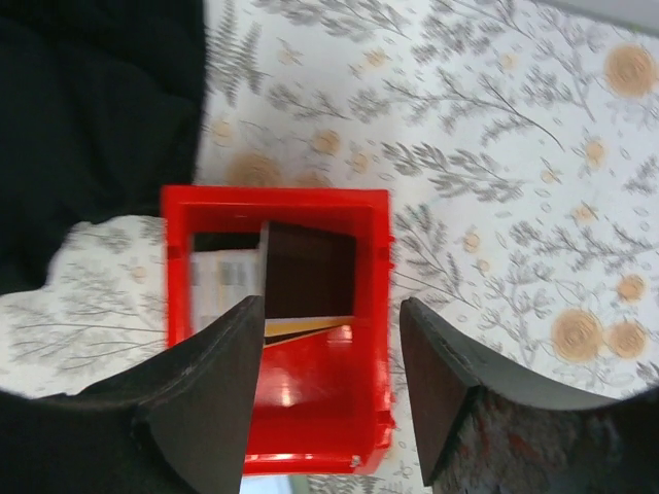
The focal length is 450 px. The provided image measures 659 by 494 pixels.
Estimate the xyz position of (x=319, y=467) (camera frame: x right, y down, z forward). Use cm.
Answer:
(-0.6, 13.4, 26.8)

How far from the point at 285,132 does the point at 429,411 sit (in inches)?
9.71

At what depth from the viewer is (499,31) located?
321 mm

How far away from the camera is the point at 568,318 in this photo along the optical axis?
1.071ft

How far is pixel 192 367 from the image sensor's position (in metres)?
0.086

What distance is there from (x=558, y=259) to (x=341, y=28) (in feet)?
0.754

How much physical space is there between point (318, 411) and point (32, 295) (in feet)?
0.694

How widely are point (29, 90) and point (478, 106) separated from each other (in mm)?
281

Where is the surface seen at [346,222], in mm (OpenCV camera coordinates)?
(10, -14, 264)

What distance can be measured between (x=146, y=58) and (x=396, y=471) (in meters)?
0.323

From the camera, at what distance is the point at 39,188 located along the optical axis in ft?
0.911

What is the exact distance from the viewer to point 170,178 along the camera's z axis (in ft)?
0.909

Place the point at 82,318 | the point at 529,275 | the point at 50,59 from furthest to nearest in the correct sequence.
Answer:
the point at 529,275
the point at 82,318
the point at 50,59

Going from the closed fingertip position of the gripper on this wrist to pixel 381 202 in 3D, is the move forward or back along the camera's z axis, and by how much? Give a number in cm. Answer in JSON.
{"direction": "forward", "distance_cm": 8.8}

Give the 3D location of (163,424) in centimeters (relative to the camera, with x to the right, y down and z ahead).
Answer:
(-2.4, 2.6, 6.4)

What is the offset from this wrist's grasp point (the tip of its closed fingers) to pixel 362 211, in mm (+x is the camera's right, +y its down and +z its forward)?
(18, -39, 95)

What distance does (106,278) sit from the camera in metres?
0.305

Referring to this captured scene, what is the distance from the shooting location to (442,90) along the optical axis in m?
0.319

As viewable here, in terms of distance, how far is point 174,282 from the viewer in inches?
9.12

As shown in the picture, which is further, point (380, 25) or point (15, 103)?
point (380, 25)

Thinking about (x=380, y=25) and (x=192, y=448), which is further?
(x=380, y=25)

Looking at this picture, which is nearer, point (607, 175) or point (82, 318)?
point (82, 318)

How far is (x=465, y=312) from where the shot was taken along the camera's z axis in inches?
12.66

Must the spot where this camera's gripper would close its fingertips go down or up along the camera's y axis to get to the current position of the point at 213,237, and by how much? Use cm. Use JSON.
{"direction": "up", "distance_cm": 2.6}

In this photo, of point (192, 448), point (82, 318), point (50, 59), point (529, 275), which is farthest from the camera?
point (529, 275)

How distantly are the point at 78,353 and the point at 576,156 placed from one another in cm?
38.2

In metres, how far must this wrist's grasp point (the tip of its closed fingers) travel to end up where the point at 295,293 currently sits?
0.108
